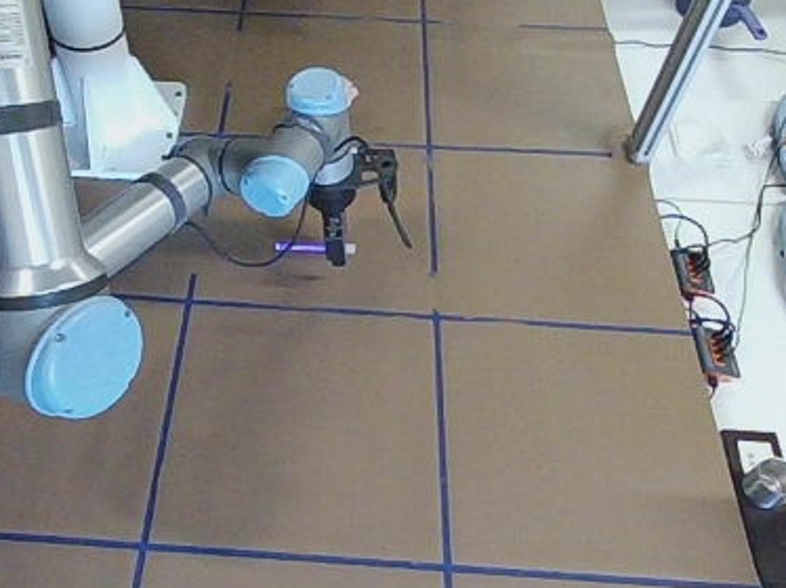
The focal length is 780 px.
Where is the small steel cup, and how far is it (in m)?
(770, 481), 1.085 m
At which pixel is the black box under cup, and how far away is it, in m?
(780, 540), 1.066 m
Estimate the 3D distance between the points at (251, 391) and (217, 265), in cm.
25.3
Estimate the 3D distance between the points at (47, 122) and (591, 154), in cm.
112.0
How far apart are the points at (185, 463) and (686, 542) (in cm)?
68.0
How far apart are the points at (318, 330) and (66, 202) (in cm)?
60.3
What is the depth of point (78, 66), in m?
1.31
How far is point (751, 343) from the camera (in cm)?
133.6
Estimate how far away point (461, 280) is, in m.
1.28
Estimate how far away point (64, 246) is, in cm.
68.5
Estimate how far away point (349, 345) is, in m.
1.21
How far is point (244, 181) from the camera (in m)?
0.96
